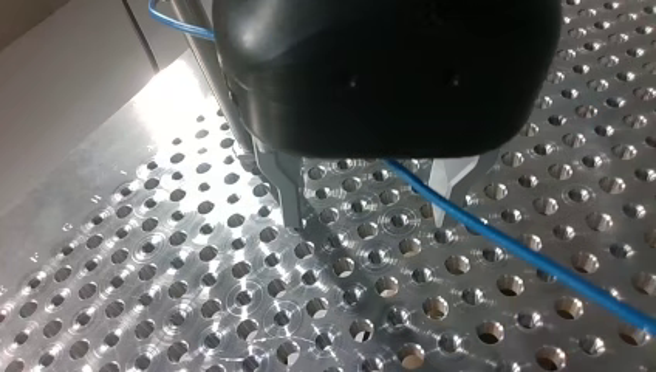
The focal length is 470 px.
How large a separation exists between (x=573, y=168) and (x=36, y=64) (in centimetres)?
216.7

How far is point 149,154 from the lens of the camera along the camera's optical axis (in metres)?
0.266

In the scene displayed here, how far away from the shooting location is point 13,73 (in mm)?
1864

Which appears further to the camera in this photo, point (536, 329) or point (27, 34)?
point (27, 34)

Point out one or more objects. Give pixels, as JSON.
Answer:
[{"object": "cable", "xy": [506, 242]}]

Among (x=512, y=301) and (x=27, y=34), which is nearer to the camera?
(x=512, y=301)

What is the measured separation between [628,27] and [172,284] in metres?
0.263

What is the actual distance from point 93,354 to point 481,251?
0.529 ft

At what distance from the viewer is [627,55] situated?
234 mm

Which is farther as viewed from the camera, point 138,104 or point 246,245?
point 138,104

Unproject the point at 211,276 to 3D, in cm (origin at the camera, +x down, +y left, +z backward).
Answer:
(3.3, 5.3, -20.4)

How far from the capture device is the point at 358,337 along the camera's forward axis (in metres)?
0.178

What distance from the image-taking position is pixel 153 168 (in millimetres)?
258

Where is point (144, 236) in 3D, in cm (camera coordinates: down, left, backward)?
(1.7, 9.1, -22.7)

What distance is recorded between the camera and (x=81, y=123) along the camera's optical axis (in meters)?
1.539

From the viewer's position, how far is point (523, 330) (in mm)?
162

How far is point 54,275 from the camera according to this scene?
223 millimetres

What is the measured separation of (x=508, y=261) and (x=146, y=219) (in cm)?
16.9
